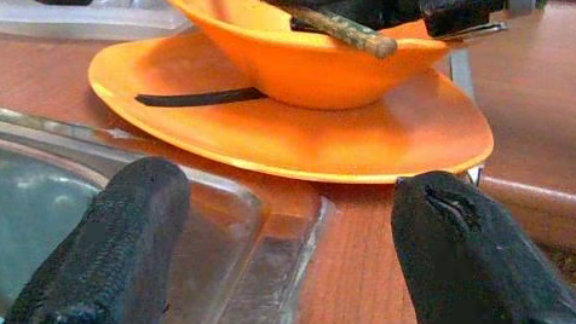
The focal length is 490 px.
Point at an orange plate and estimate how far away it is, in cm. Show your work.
Pixel: (425, 126)
Endpoints: (89, 81), (492, 143)
Size in the image = √((492 − 89)² + (143 − 81)²) = 408 px
Actual size ≈ 21.9 cm
Distance from the camera = focal length × actual size ÷ size in the image = 490 × 21.9 ÷ 408 = 26.3 cm
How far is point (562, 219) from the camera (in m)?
0.250
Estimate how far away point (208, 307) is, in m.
0.164
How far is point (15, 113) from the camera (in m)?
0.284
